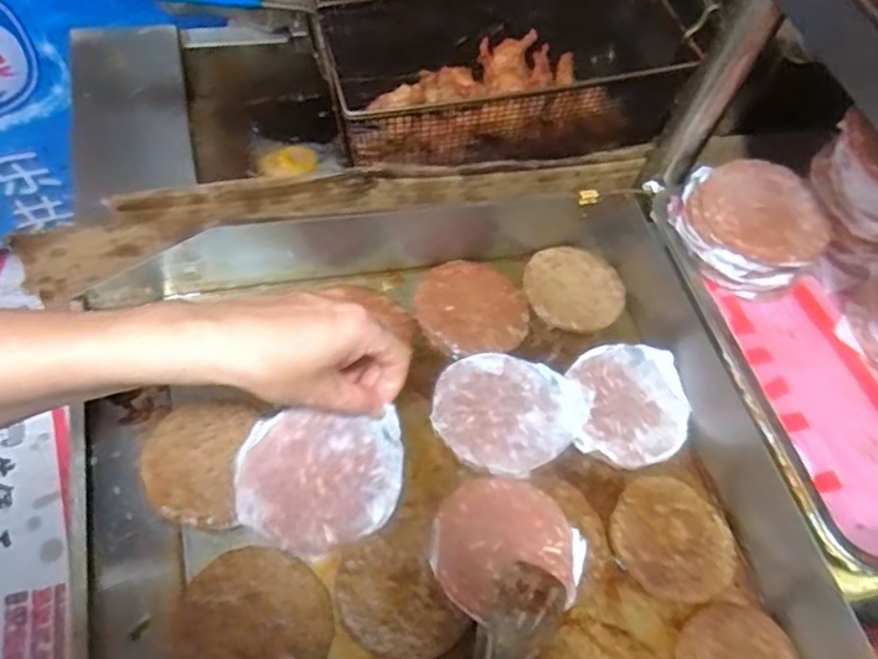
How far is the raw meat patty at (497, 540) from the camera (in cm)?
51.1
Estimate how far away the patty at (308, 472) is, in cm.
48.2
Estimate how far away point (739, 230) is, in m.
0.57
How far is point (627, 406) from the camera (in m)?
0.59
